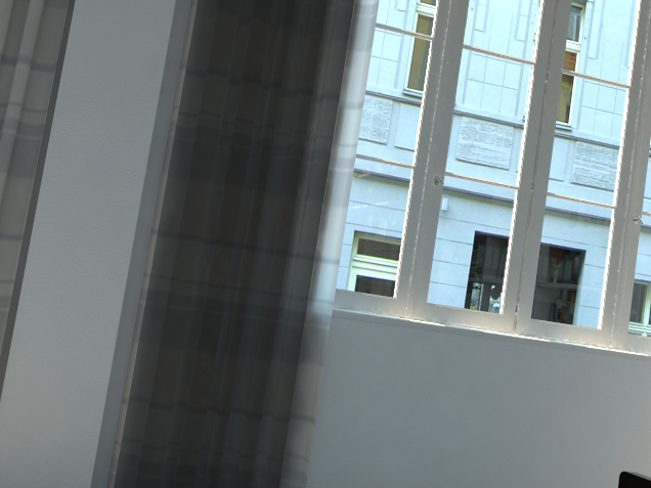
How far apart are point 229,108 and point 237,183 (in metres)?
0.34

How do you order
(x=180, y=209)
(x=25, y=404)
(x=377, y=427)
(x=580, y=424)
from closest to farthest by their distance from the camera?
(x=25, y=404) < (x=180, y=209) < (x=377, y=427) < (x=580, y=424)

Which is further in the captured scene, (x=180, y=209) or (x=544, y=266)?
(x=544, y=266)

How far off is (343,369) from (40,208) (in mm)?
1408

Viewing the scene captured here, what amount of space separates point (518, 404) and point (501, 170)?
108cm

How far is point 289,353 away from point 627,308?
1.78m

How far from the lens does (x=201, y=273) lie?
146 inches

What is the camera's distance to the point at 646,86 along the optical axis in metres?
4.44

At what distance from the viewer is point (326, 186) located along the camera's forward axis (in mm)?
3744

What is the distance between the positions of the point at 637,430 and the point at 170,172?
8.15ft

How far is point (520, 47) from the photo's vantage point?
14.0 feet

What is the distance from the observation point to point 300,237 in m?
3.80

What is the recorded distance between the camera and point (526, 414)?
13.6ft

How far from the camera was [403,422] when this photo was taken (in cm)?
397

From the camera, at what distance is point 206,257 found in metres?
3.72

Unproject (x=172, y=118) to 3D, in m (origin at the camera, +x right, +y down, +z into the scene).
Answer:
(-0.61, -0.50, 3.60)

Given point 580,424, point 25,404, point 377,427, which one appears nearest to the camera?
point 25,404

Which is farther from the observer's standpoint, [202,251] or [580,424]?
[580,424]

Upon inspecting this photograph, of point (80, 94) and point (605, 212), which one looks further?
point (605, 212)

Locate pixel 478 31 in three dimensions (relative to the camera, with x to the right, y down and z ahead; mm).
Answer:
(718, -998, 4203)

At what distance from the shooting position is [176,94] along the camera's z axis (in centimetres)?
360

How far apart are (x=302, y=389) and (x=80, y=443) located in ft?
2.99

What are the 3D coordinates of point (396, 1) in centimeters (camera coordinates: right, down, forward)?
(32, -111, 409)
